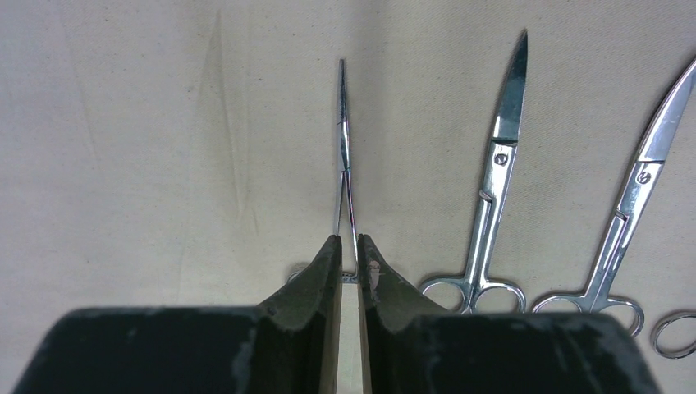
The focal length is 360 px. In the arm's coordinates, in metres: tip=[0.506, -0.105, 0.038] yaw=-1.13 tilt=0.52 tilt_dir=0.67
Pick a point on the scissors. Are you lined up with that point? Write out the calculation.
Scissors: at (474, 283)
Spot straight below the gripper: (354, 224)
Offset right in the picture ≈ 0.059 m
Offset up in the picture ≈ -0.030 m
Picture right, in the arm's axes = (cos(yaw), sin(yaw)) = (cos(-1.13), sin(-1.13)) = (0.427, -0.904)
Picture up, in the arm's axes = (-sin(yaw), cos(yaw)) = (0.904, 0.427)
Move = offset right × picture right + offset up × picture up = 0.059 × (0.427, -0.904) + (-0.030) × (0.904, 0.427) = (-0.002, -0.066) m
Goal = tip + move = (0.506, -0.105) + (-0.002, -0.066) = (0.504, -0.171) m
Length of the move = √((-0.002)² + (-0.066)²) = 0.066 m
Lined up (within 0.02 m)? 0.066 ≥ 0.02, so no
